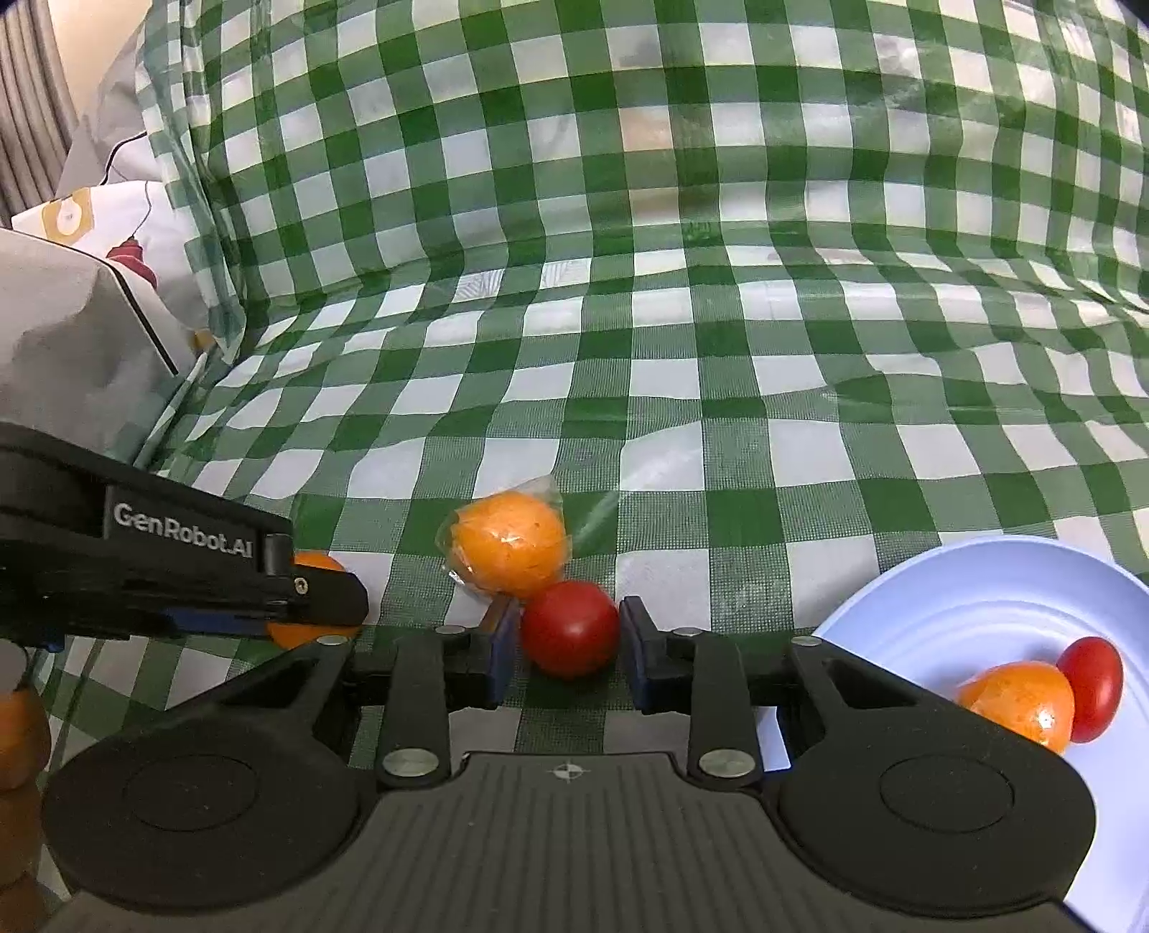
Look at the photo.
(1) Do you know how wide the orange at 508,539 is, in m?
Solution: Around 0.038 m across.
(2) Figure out whether the orange at 508,539 or the red tomato at 568,629 is nearer the camera.
Solution: The nearer one is the red tomato.
(3) how far away is the plate at 967,607 from the camera in this shot
Use m.
Solution: Close to 0.135 m.
